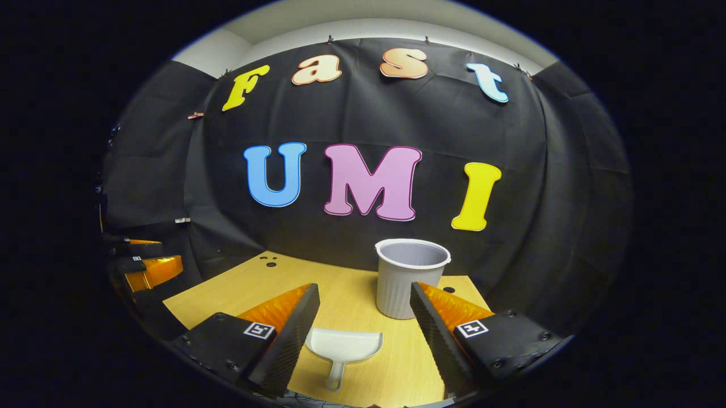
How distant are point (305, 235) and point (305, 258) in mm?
151

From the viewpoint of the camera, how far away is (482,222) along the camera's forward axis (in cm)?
65.4

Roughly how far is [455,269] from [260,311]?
85.7 centimetres

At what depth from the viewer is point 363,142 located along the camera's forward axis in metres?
0.649

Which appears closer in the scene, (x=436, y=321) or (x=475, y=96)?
(x=436, y=321)

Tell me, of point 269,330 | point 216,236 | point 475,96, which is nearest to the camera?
point 269,330

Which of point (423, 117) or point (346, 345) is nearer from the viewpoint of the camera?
point (346, 345)

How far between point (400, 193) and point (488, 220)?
0.415 m

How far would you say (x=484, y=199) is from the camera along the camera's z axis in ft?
2.058

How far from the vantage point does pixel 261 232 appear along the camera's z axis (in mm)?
850

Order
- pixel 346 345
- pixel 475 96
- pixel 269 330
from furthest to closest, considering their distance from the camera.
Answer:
pixel 475 96 > pixel 346 345 > pixel 269 330

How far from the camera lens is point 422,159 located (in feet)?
2.086

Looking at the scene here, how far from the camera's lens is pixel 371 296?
2.028 ft

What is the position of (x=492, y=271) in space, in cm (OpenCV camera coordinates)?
(64.8, 35.9, 69.6)

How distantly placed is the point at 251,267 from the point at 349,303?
500mm

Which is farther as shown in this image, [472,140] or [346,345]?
[472,140]

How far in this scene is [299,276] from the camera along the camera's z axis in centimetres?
70.7

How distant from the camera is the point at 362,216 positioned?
0.737 metres

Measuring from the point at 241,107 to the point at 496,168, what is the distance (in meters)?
1.268

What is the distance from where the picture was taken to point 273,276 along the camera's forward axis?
661 millimetres

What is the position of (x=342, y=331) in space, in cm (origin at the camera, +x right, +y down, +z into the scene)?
(-6.3, 41.4, 41.7)

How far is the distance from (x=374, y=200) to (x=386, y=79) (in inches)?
22.63

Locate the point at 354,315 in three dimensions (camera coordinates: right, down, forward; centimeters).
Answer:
(-3.3, 40.0, 49.9)
